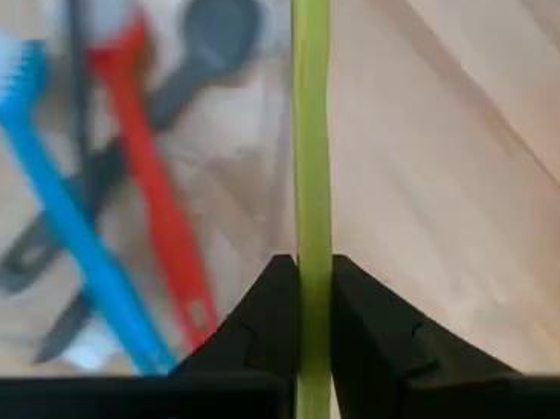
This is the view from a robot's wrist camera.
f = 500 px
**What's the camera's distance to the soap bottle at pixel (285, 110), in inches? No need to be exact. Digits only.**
Not found

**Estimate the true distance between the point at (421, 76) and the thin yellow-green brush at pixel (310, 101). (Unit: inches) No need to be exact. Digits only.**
7

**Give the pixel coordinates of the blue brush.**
(60, 207)

